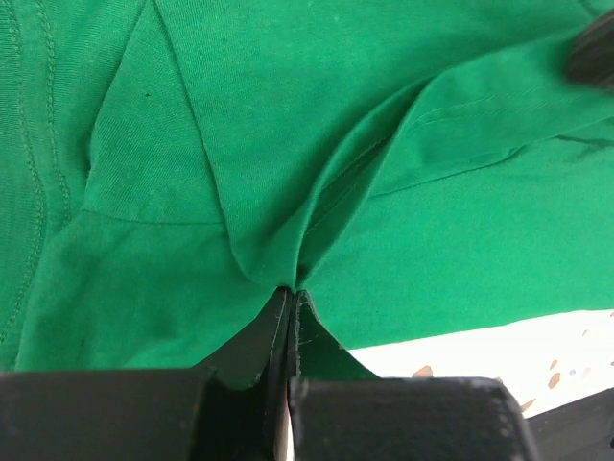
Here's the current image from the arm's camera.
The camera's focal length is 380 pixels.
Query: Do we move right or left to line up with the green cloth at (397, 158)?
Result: For alignment with the green cloth, the direction of travel is right.
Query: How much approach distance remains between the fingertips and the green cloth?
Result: The forward distance from the fingertips along the gripper's axis to the green cloth is 46 millimeters.
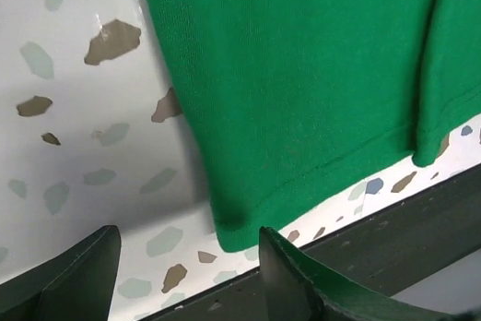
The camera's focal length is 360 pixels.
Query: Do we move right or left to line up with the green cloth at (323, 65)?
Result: For alignment with the green cloth, the direction of travel is right.
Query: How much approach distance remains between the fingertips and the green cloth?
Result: The forward distance from the fingertips along the gripper's axis to the green cloth is 49 millimeters.
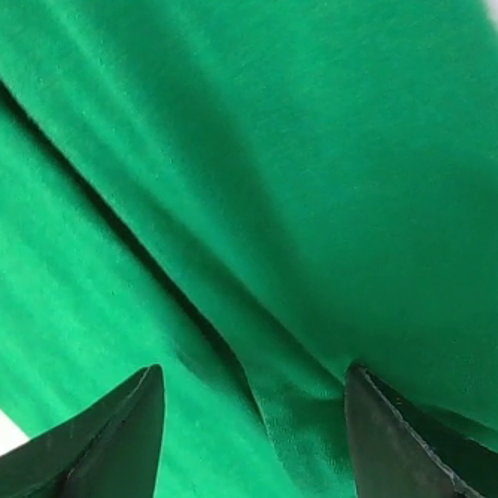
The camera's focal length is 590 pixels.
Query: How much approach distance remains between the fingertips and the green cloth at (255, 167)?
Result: The forward distance from the fingertips along the gripper's axis to the green cloth is 18 millimeters.
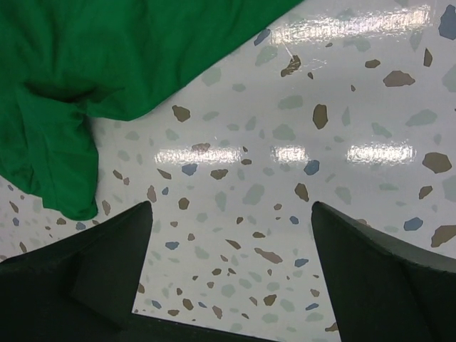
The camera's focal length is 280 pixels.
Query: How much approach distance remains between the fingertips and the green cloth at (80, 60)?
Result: The forward distance from the fingertips along the gripper's axis to the green cloth is 183 millimeters.
